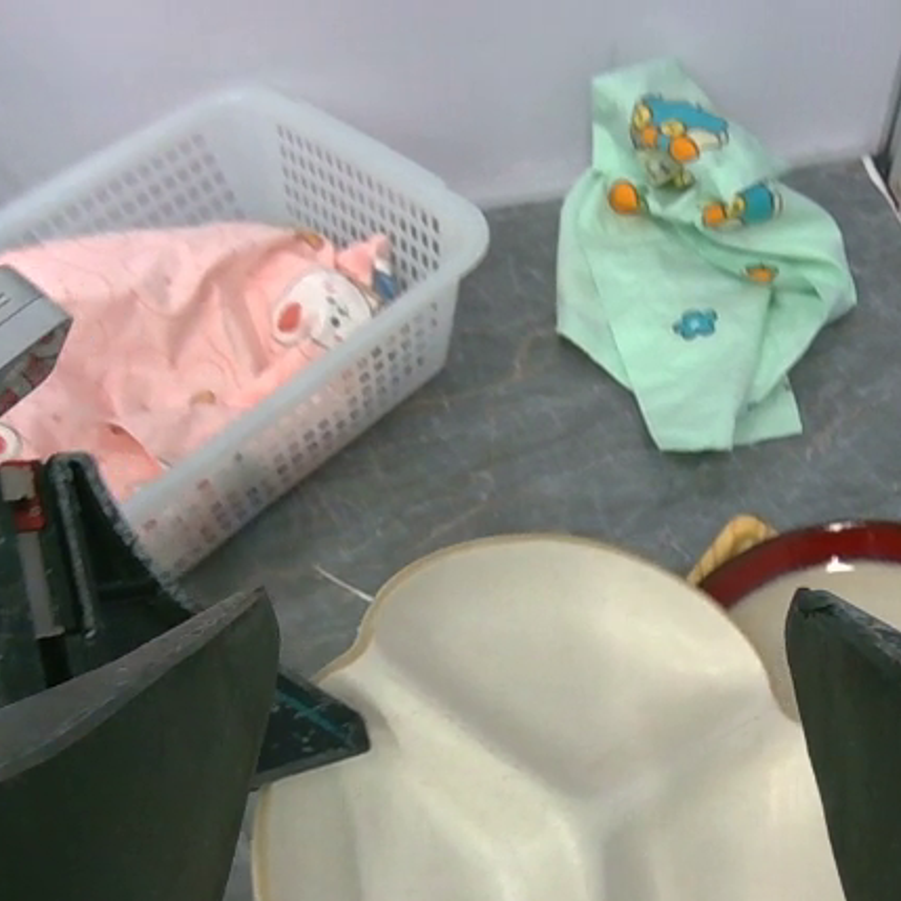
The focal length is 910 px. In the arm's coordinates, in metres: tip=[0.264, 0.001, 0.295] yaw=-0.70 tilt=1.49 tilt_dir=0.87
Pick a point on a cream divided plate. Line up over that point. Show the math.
Cream divided plate: at (559, 855)
Going straight down, the gripper lands at: (586, 859)
Gap right in the picture ≈ -0.008 m
Gap up in the picture ≈ 0.001 m
Picture right, in the arm's axes = (cos(yaw), sin(yaw)) = (cos(-0.70), sin(-0.70)) = (0.765, -0.644)
Picture up, in the arm's axes = (-sin(yaw), cos(yaw)) = (0.644, 0.765)
Move = gap right × picture right + gap up × picture up = -0.008 × (0.765, -0.644) + 0.001 × (0.644, 0.765) = (-0.005, 0.006) m
New position = tip + move = (0.264, 0.001) + (-0.005, 0.006) = (0.259, 0.007) m
Distance to move = √((-0.005)² + 0.006²) = 0.008 m
Lined up before moving (within 0.02 m)? 0.008 < 0.02, so yes
